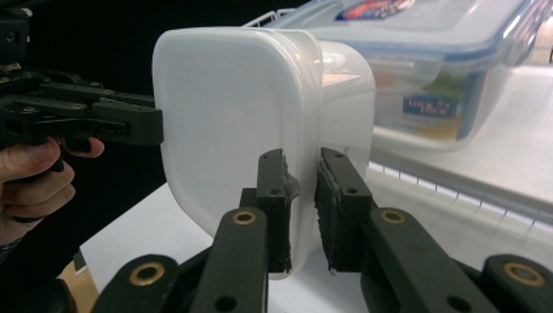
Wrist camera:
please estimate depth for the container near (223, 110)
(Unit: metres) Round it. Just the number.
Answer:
0.15
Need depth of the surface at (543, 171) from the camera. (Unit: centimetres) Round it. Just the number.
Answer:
15
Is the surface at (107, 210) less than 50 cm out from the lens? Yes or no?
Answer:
no
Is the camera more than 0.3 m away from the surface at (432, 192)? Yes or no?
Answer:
yes
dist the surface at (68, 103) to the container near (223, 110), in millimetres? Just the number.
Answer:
98
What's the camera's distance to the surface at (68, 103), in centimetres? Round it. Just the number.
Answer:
17
